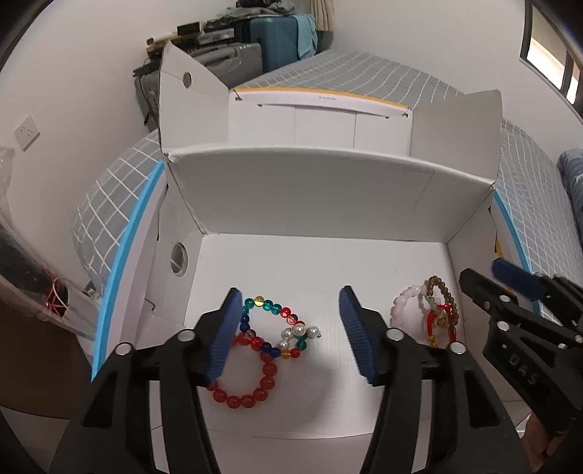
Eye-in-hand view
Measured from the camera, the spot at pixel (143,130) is 26.1 in away.
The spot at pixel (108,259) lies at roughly 9.6 in from the camera.
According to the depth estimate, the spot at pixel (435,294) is 8.8 in from the camera.
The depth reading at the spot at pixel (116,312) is 4.0 in.
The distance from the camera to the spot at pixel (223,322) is 3.4 in.
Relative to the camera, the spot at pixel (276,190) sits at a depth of 7.9 in.
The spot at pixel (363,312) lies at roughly 3.6 in from the camera.
